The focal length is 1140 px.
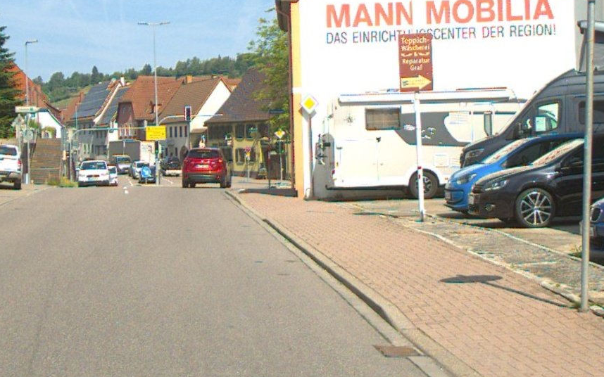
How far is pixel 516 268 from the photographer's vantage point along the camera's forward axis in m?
12.8

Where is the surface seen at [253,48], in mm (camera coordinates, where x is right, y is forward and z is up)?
(-2560, 60034, 7050)

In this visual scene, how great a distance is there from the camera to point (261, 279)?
13.8 metres

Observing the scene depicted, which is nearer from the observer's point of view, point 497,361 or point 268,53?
point 497,361

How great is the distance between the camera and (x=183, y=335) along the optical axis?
961 centimetres

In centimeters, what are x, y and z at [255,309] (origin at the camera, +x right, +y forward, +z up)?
(-46, 1113, -112)

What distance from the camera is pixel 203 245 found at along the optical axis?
60.9 feet

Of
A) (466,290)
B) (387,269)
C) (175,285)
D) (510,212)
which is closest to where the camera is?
(466,290)

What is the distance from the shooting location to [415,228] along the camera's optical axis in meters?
19.2

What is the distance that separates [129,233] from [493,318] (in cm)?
1173

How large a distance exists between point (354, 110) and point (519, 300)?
65.7 ft

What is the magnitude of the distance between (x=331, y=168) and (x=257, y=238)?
1196 cm

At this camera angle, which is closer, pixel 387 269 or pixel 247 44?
pixel 387 269

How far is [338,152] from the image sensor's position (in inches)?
1199

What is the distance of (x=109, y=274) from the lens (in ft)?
45.5

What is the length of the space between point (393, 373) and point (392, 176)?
2244cm

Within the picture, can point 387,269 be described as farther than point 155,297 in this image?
Yes

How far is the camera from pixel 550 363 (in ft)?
27.5

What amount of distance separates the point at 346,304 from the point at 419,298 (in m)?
0.78

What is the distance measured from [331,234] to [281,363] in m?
10.8

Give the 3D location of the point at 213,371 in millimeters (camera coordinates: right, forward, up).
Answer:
(-638, 8226, -1256)

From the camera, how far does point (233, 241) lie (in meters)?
19.3

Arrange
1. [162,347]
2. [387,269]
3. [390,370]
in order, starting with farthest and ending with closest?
[387,269], [162,347], [390,370]
